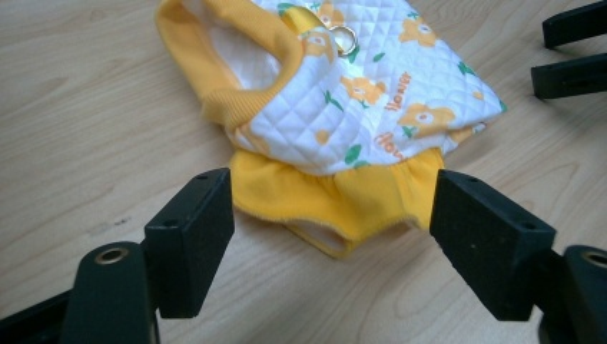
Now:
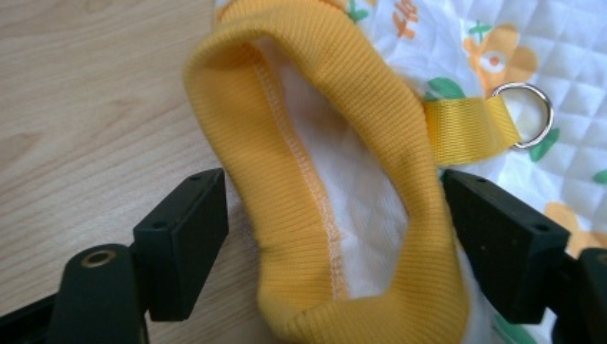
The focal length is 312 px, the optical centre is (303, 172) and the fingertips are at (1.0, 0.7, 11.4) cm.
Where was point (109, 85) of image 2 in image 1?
[107, 53]
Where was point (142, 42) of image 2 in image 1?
[126, 33]
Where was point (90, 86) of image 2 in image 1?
[96, 54]
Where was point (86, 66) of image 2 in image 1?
[93, 46]
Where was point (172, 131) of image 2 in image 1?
[147, 71]
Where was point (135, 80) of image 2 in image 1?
[123, 50]
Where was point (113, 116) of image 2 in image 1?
[111, 67]
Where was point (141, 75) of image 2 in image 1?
[126, 48]
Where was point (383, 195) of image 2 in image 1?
[266, 66]
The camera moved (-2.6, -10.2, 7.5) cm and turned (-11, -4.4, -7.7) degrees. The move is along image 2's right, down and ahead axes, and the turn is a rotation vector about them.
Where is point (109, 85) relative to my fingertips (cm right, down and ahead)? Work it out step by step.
Same point in image 1: (107, 53)
Lens distortion: small
With the camera's turn undone = (107, 53) rotated by (11, 4.4, 7.7) degrees = (143, -41)
Shift in y = -41 - 85 = -126 px
Pixels from centre = -41 - 172 = -213 px
Depth = (focal length · move down - pixels from centre · move ahead) / shift = (312 · (-10.2) - (-213) · 7.5) / (-126) = (-3182.4 - (-1597.5)) / (-126) = -1584.9 / (-126) = 12.6 cm
Right of the camera = (x - centre x) · depth / focal length = (109 - 303) · 12.6 / 312 = -7.8 cm
Down from the camera = (y - centre y) · depth / focal length = (85 - 172) · 12.6 / 312 = -3.5 cm
Offset = (right, down, depth) - fingertips = (-7.8, -3.5, 12.6) - (1.0, 0.7, 11.4) = (-8.8, -4.2, 1.2) cm
Between the fingers? no
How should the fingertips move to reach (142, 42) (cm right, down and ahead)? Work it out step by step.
Same point in image 1: (126, 33)
Lens distortion: small
With the camera's turn undone = (126, 33) rotated by (11, 4.4, 7.7) degrees = (163, -63)
Shift in y = -63 - 42 = -105 px
Pixels from centre = -63 - 172 = -235 px
Depth = (focal length · move down - pixels from centre · move ahead) / shift = (312 · (-10.2) - (-235) · 7.5) / (-105) = (-3182.4 - (-1762.5)) / (-105) = -1419.9 / (-105) = 13.5 cm
Right of the camera ≈ -7.1 cm
Down from the camera ≈ -5.7 cm
Offset = (right, down, depth) - fingertips = (-7.1, -5.7, 13.5) - (1.0, 0.7, 11.4) = (-8.1, -6.4, 2.1) cm
Between the fingers? no
